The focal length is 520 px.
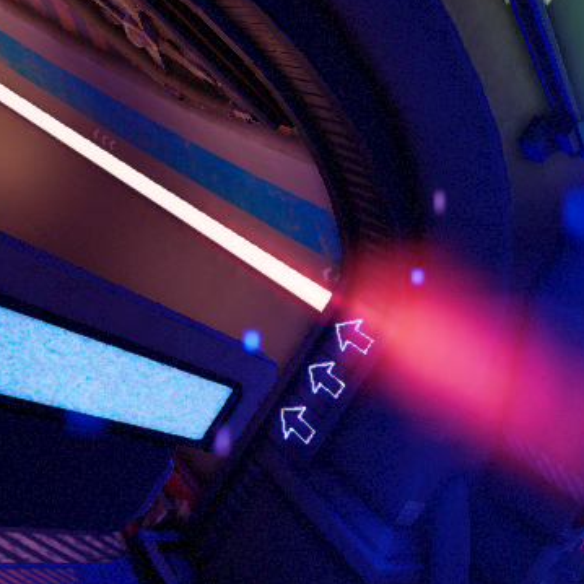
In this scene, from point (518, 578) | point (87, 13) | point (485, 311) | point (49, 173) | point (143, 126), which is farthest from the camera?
point (49, 173)

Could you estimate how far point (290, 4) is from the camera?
8.23 meters

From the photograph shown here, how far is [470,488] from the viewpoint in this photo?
44.4 ft

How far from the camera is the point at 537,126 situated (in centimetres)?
856

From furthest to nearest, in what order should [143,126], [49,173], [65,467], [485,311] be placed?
[49,173], [143,126], [485,311], [65,467]

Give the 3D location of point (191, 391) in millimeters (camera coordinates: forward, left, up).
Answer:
(4021, 735, -757)

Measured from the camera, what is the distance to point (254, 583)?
1264 cm

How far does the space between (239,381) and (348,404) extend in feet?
30.9

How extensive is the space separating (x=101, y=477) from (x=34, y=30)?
23.4 metres

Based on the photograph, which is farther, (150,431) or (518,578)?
(518,578)

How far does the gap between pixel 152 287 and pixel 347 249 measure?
9.47m

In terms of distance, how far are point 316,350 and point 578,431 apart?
7.02 metres

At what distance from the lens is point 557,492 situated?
40.5 feet

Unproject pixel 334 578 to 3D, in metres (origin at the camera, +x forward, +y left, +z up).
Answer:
(11.37, -1.00, -6.38)

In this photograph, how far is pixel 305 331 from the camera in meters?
16.1

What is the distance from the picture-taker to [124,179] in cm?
2350

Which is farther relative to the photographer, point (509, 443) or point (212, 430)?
point (509, 443)

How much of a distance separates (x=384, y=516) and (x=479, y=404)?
11.1 ft

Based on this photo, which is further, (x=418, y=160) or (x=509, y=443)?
(x=509, y=443)

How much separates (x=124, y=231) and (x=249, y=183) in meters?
7.01

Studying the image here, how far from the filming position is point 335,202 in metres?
13.4

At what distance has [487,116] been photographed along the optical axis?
26.6 ft

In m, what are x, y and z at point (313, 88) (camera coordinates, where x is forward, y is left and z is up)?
(10.46, -0.49, 4.02)
